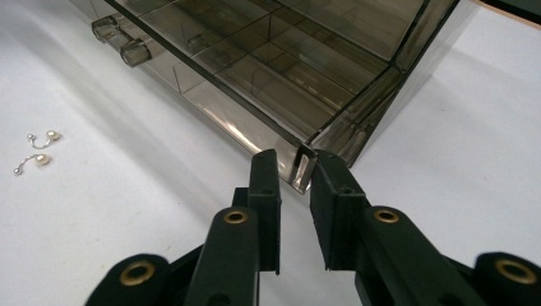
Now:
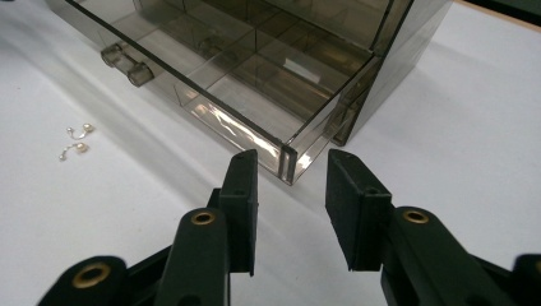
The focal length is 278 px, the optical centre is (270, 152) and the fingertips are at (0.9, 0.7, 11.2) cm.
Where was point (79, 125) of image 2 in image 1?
[42, 132]
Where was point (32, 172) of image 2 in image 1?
out of view
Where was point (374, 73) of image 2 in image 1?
[393, 89]
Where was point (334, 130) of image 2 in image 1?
[340, 150]
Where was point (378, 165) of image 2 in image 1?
[387, 191]
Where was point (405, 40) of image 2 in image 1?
[433, 51]
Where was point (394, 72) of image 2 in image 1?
[413, 84]
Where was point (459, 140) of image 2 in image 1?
[480, 164]
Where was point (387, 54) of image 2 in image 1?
[413, 69]
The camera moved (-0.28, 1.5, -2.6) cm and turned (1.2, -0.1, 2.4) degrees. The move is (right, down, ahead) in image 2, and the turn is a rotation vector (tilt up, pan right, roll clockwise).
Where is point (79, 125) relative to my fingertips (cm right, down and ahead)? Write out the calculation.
Match in image 1: (42, 132)
Lens distortion: small
Corrected for the turn = (42, 132) rotated by (-1.2, 0.1, -2.4) degrees = (43, 147)
Parallax in x = 43 − 79 = -36 px
Pixels from centre = 43 − 270 = -227 px
Depth = (focal length × move right − pixels from centre × move ahead) ÷ parallax = (278 × (-0.28) − (-227) × (-2.6)) ÷ (-36) = (-77.84 − 590.2) ÷ (-36) = -668.04 ÷ (-36) = 18.6 cm
Right of the camera = (x − centre x) × depth ÷ focal length = (79 − 270) × 18.6 ÷ 278 = -12.8 cm
Down from the camera = (y − centre y) × depth ÷ focal length = (125 − 152) × 18.6 ÷ 278 = -1.8 cm
Offset = (right, down, depth) − fingertips = (-12.8, -1.8, 18.6) − (0.9, 0.7, 11.2) = (-13.7, -2.5, 7.4) cm
Between the fingers? no
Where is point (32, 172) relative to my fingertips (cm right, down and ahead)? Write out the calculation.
Match in image 1: out of view, so can't triangulate
Depth ≈ 16.6 cm
Right of the camera = (x − centre x) × depth ÷ focal length = (32 − 270) × 16.6 ÷ 278 = -14.2 cm
Down from the camera = (y − centre y) × depth ÷ focal length = (172 − 152) × 16.6 ÷ 278 = 1.2 cm
Offset = (right, down, depth) − fingertips = (-14.2, 1.2, 16.6) − (0.9, 0.7, 11.2) = (-15.1, 0.5, 5.4) cm
Between the fingers? no
